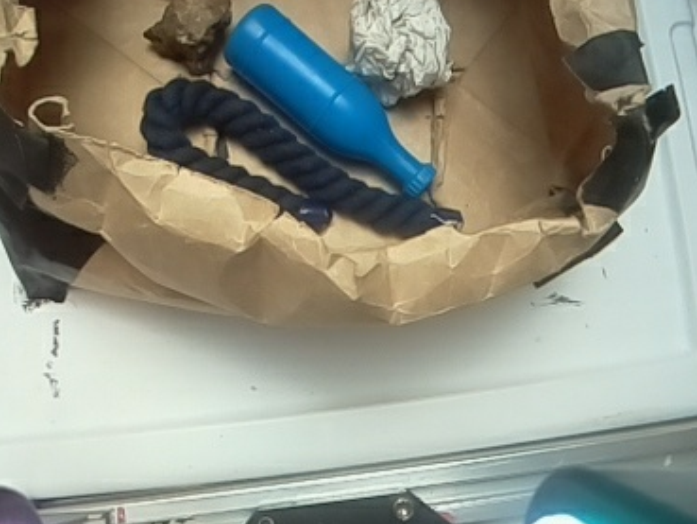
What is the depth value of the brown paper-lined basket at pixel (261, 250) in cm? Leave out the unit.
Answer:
18.5
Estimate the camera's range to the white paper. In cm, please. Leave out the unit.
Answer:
28.3
